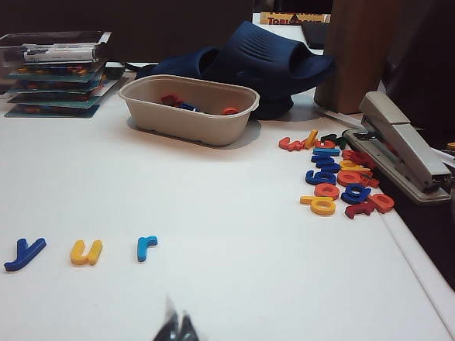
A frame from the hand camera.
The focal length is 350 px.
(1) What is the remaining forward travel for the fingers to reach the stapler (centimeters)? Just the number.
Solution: 28.2
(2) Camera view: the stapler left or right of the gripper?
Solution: right
